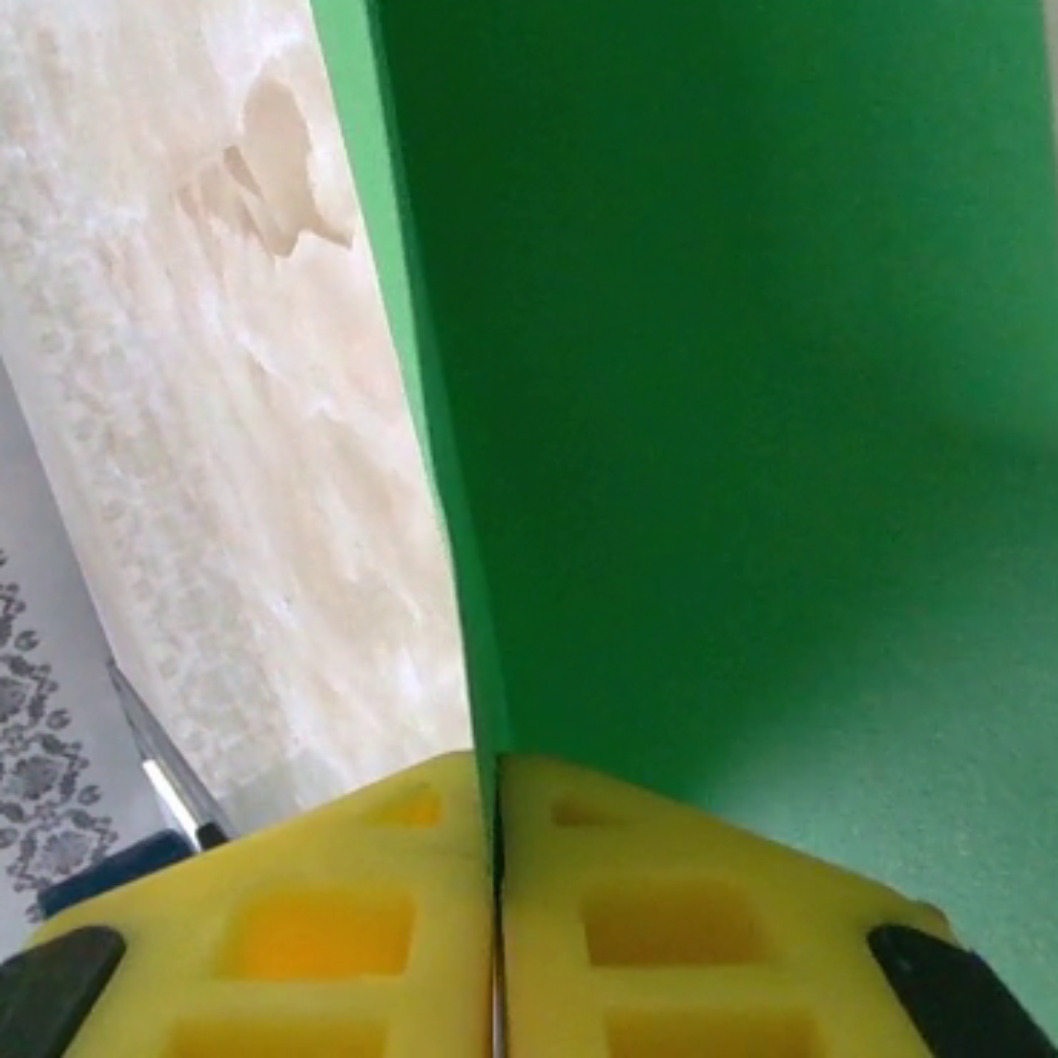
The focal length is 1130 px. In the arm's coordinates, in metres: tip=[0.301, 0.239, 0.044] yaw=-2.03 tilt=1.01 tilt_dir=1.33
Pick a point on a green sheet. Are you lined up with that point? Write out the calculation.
Green sheet: pixel (680, 38)
Where the gripper would land, going straight down: (761, 657)
Error right in the picture ≈ -0.019 m
Error up in the picture ≈ 0.053 m
Picture right, in the arm's axes = (cos(yaw), sin(yaw)) = (cos(-2.03), sin(-2.03)) = (-0.443, -0.896)
Picture up, in the arm's axes = (-sin(yaw), cos(yaw)) = (0.896, -0.443)
Move = error right × picture right + error up × picture up = -0.019 × (-0.443, -0.896) + 0.053 × (0.896, -0.443) = (0.056, -0.006) m
Target = tip + move = (0.301, 0.239) + (0.056, -0.006) = (0.357, 0.233) m
Length of the move = √(0.056² + (-0.006)²) = 0.056 m
Lined up (within 0.02 m)? 0.056 ≥ 0.02, so no
